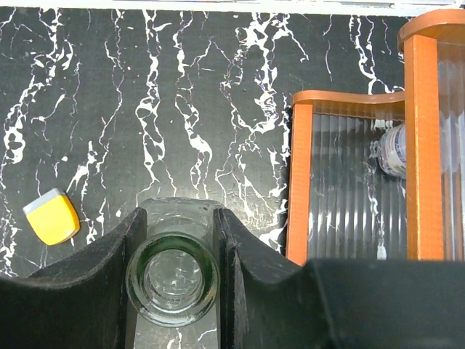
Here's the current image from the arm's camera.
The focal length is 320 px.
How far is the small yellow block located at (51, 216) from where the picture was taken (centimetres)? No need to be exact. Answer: 33
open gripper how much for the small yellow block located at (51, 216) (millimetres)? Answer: 47
